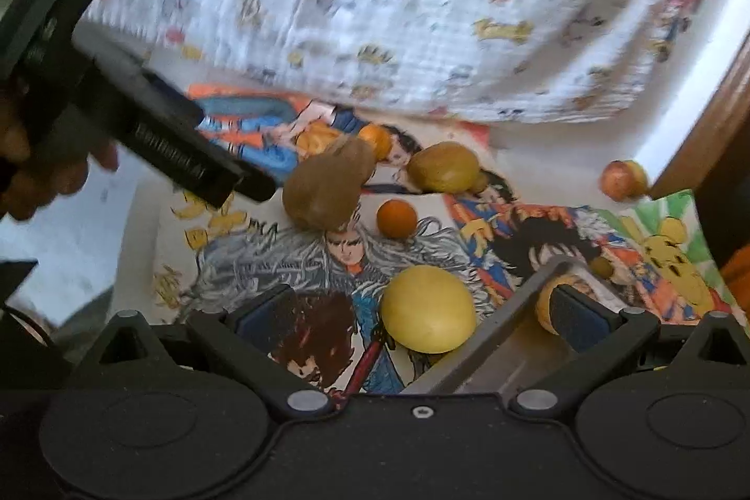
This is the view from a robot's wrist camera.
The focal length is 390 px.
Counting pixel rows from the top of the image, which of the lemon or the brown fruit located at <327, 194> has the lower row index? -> the brown fruit
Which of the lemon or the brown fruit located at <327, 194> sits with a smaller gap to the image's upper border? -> the brown fruit
